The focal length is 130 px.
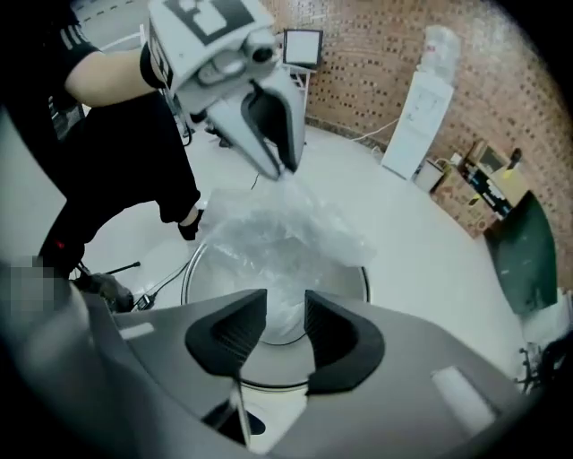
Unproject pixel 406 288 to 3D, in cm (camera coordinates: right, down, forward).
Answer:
(49.3, 25.9, 41.5)

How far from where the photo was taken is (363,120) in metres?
1.182

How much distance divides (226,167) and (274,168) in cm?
93.7

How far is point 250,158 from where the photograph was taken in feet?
0.406

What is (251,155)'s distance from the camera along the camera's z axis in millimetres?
121

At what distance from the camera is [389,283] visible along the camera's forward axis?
0.431 meters

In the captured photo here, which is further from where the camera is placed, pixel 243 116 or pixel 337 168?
pixel 337 168

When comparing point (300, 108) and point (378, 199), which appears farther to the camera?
point (378, 199)

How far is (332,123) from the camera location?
1.452 metres

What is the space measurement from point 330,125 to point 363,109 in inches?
18.77

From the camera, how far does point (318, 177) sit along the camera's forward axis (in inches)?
32.49

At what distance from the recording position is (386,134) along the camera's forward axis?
1.100 metres

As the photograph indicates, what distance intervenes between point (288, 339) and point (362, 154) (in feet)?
4.949

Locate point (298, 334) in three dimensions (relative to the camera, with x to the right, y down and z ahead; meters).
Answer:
(0.035, 0.325, 0.334)

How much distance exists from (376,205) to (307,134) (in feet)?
4.036

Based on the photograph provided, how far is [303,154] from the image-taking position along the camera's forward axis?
1033mm

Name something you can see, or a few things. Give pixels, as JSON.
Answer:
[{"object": "bag", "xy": [277, 233]}]

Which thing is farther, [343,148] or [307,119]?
[307,119]
